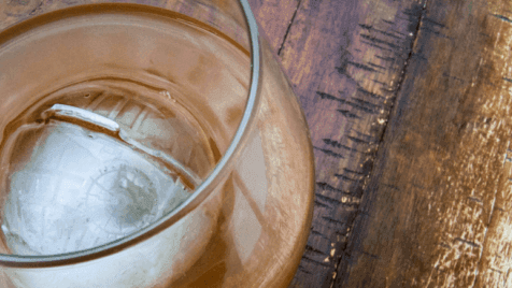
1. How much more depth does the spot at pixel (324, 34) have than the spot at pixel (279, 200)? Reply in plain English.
About 5.5 cm.
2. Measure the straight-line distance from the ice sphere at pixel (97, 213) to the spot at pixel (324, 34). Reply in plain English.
The distance is about 7.7 cm.
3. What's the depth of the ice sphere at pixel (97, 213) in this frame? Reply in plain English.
16.3 cm or so.
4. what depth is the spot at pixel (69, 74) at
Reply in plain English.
Maybe 18.0 cm.
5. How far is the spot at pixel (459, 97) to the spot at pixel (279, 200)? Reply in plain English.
They're about 7.9 cm apart.
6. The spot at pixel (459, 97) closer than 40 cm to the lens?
yes
